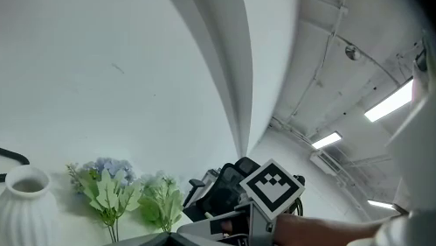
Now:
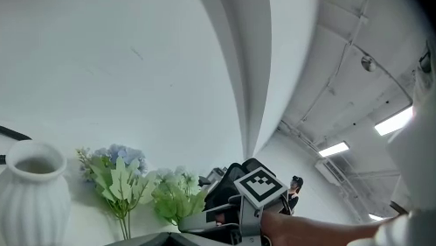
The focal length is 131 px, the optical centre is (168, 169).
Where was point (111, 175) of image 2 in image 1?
[97, 187]
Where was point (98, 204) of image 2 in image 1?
[88, 213]
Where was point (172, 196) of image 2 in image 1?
[154, 201]
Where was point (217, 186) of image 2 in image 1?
[211, 188]
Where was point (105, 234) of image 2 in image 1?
[95, 239]
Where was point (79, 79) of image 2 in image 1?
[65, 97]
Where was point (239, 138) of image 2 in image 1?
[231, 139]
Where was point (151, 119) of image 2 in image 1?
[138, 128]
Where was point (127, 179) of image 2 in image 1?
[113, 189]
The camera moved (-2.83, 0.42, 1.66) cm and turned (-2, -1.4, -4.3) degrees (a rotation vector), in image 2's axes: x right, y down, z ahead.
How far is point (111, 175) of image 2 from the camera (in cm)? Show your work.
Same point in image 1: (97, 187)
Lens distortion: too large to triangulate
Depth by eye ≈ 19.3 cm
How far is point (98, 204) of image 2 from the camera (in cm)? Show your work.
Same point in image 1: (88, 213)
Lens distortion: too large to triangulate
Depth by eye ≈ 21.0 cm
